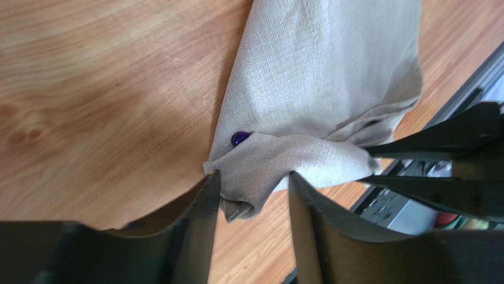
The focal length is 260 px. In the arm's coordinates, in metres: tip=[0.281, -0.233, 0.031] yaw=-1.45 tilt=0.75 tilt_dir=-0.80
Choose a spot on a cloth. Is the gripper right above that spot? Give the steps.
Cloth: pixel (324, 89)
Spot straight below the gripper: (242, 167)
Offset right in the image ≈ 0.080 m
Offset up in the image ≈ 0.037 m
Image right, in the arm's axes = (cos(yaw), sin(yaw)) = (cos(-1.45), sin(-1.45)) = (0.121, -0.993)
Image up, in the arm's axes = (-sin(yaw), cos(yaw)) = (0.993, 0.121)
Move = offset right × image right + offset up × image up = 0.080 × (0.121, -0.993) + 0.037 × (0.993, 0.121) = (0.046, -0.075) m
Target = tip + move = (0.281, -0.233) + (0.046, -0.075) = (0.327, -0.308) m
Length of the move = √(0.046² + (-0.075)²) = 0.088 m
Lined up (within 0.02 m)? 0.088 ≥ 0.02, so no
